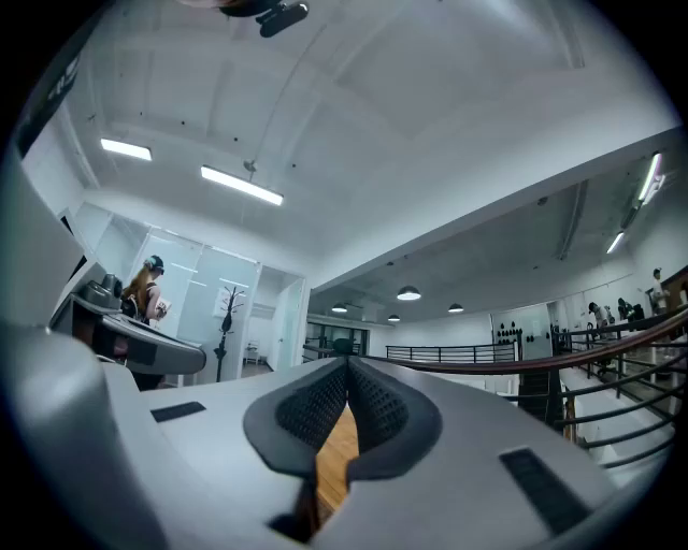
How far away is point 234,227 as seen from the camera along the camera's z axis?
3057 millimetres

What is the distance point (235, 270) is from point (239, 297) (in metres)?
0.550

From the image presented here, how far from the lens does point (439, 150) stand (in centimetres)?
170.5

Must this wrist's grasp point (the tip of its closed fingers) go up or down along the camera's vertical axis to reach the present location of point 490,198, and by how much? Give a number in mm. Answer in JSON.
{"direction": "up", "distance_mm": 779}

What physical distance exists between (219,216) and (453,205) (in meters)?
4.185

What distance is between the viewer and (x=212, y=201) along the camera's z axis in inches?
112.40

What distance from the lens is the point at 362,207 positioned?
2.909m

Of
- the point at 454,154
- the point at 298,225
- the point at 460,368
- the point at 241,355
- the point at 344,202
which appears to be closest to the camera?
the point at 460,368

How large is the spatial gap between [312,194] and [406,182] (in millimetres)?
2080

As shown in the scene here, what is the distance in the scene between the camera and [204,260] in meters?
2.560

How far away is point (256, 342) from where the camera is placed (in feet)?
17.410

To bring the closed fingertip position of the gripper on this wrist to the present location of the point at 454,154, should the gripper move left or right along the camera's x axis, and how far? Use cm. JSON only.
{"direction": "right", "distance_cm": 129.6}

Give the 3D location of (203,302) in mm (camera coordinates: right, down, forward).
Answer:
(-2611, 444, 2384)

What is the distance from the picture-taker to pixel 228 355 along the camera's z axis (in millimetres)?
2429

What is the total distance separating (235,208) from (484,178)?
14.415 ft

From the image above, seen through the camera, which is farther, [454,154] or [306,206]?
[306,206]

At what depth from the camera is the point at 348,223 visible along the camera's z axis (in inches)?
125.34

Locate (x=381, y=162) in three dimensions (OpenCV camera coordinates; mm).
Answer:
(602, -2099, 2591)

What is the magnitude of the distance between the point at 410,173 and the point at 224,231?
3.656 meters

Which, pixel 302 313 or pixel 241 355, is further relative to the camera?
pixel 302 313

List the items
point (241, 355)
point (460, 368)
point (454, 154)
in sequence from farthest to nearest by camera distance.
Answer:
1. point (241, 355)
2. point (454, 154)
3. point (460, 368)

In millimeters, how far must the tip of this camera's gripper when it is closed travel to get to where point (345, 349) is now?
1936

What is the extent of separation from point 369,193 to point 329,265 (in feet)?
5.338

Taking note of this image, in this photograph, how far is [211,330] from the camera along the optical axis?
7.659 ft

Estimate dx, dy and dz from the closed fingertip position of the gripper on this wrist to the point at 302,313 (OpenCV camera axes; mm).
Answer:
(-986, 721, 3366)

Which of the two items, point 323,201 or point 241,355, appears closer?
point 241,355

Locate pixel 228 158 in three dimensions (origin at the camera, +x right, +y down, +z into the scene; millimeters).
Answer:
(-2343, -2347, 2355)
